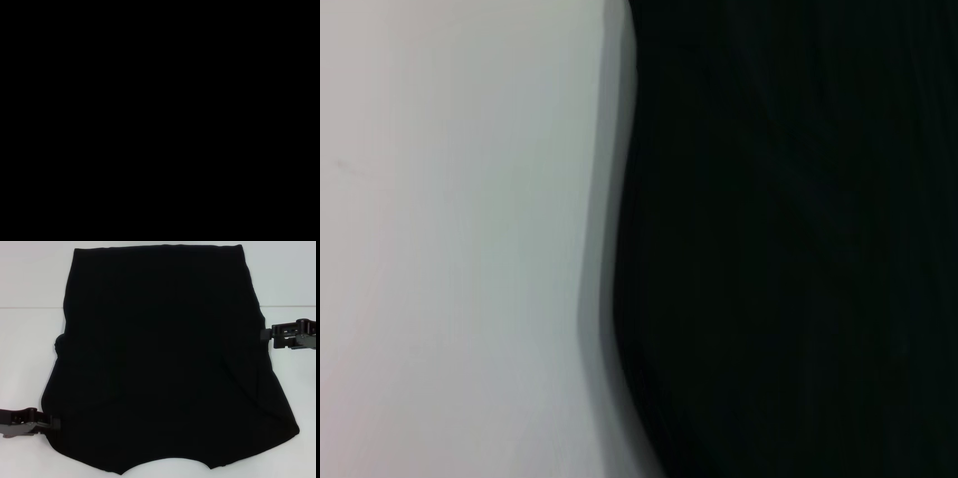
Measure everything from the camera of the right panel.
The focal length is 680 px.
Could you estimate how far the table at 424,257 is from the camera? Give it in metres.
Depth: 0.154 metres.
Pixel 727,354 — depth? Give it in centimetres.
Roughly 21.9 centimetres from the viewpoint.
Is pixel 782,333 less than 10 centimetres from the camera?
nope
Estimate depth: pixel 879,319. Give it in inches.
The camera is 11.4 inches from pixel 879,319.
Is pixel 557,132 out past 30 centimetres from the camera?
nope
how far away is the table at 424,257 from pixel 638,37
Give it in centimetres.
11.2 centimetres or so.
